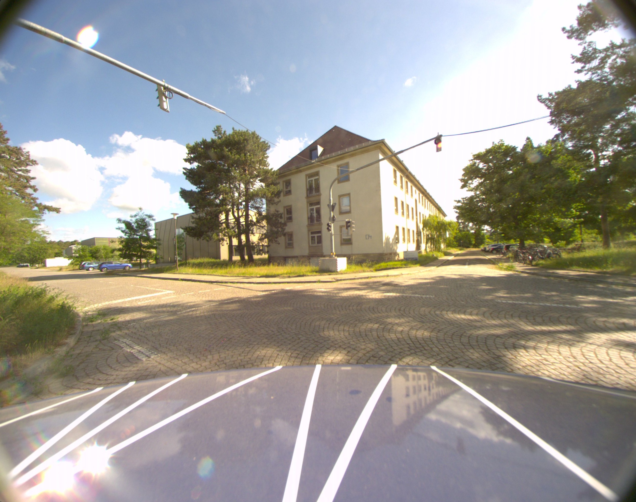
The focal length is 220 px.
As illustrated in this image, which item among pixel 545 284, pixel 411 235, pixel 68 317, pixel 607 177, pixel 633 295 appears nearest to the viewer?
pixel 68 317

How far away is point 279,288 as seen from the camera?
10.9m

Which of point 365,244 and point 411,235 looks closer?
point 365,244

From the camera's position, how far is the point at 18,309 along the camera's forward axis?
5.43 m

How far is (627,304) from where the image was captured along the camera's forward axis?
225 inches

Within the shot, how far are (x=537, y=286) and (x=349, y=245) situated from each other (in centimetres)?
1709

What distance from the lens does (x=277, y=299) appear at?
8060 millimetres

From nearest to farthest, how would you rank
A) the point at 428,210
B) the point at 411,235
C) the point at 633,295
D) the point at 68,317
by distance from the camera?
1. the point at 68,317
2. the point at 633,295
3. the point at 411,235
4. the point at 428,210

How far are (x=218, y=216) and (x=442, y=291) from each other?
2600cm

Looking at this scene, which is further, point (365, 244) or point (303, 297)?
point (365, 244)

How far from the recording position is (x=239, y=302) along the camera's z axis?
769 cm

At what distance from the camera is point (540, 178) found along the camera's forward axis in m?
22.0

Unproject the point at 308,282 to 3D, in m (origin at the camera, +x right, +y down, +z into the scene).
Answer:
(-0.60, 1.62, 12.59)

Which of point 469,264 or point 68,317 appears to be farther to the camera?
point 469,264

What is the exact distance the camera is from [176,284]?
14.3 metres

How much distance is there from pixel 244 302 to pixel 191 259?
35.5 m

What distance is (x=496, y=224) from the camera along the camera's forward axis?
24.6 metres

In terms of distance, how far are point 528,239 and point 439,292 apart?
74.2ft

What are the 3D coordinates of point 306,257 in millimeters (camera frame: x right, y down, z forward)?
(-1593, 497, 28095)

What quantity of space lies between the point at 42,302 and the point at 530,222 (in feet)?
111

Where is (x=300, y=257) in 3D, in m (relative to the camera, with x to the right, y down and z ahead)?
(-2.46, 0.50, 28.72)

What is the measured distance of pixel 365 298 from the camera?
24.9 ft

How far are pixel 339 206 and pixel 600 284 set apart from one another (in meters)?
19.8
